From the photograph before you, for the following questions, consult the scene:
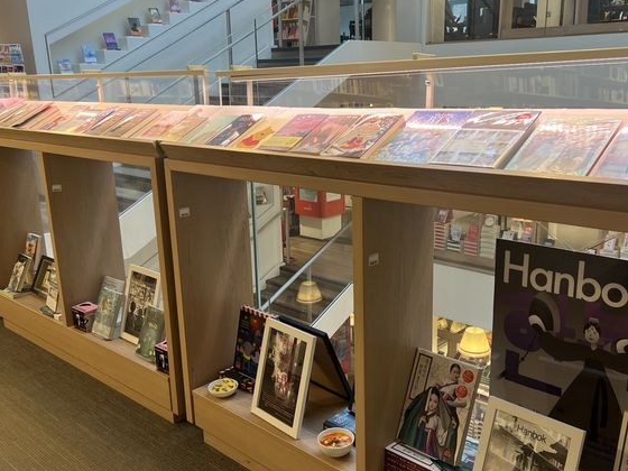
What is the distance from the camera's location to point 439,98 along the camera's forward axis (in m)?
2.00

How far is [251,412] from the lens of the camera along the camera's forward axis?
2.15 meters

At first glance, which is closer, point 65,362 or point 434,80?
point 434,80

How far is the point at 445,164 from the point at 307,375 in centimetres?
93

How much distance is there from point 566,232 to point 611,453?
80 centimetres

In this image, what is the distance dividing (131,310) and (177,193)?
883mm

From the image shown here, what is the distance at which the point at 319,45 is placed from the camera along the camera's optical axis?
8.00m

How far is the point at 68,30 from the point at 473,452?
323 inches

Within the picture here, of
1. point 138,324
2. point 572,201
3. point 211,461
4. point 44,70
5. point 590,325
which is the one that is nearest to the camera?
point 572,201

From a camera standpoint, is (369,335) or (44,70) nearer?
(369,335)

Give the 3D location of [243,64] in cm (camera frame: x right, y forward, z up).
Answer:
(-96, 820, 236)

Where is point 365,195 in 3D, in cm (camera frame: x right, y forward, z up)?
(14, 156, 11)

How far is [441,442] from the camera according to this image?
1.73 m

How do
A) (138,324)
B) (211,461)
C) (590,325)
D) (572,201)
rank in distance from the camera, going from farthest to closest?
(138,324), (211,461), (590,325), (572,201)

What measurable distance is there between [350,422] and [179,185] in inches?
41.8

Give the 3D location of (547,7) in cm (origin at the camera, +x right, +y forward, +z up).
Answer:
(293, 721, 286)

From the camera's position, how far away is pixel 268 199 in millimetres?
3495

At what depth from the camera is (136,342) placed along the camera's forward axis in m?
2.79

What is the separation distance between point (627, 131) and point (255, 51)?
24.9 feet

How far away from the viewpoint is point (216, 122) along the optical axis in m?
2.22

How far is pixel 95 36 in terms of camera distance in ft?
28.3

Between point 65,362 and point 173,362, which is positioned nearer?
point 173,362

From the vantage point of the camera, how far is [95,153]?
2501mm
